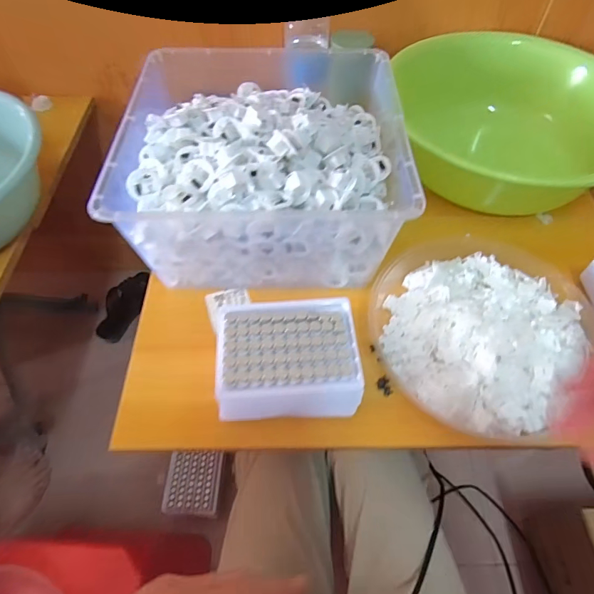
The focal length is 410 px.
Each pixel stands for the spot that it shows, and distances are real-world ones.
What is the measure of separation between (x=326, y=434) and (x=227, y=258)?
21.2 cm

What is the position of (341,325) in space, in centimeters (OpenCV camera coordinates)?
(4.3, 2.7, 39.9)

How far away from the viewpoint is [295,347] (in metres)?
0.385

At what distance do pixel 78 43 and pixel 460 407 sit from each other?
0.802 metres

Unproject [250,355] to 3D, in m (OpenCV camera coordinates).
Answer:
(-0.043, 0.054, 0.382)

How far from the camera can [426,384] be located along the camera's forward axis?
0.398 m

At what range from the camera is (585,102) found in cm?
56.0

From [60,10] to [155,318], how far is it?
56.3 centimetres

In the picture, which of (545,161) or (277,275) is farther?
(545,161)

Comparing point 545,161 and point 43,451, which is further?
point 43,451

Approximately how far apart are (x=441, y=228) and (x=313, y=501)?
36.7cm

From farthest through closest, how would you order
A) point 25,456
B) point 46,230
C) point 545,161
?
point 46,230, point 25,456, point 545,161

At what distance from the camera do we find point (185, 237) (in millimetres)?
409

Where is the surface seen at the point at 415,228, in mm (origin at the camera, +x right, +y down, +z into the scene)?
(154, -89, 535)

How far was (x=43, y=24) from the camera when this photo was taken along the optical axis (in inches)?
26.22

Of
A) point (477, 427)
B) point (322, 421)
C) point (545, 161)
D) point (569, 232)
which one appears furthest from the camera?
point (545, 161)

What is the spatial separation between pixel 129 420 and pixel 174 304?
0.480 ft

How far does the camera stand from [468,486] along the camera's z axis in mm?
835

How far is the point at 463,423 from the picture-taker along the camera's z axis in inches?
15.22

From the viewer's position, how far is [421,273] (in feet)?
1.596

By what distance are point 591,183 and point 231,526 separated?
579mm

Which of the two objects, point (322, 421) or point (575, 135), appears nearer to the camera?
point (322, 421)

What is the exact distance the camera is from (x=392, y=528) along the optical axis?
1.321 ft
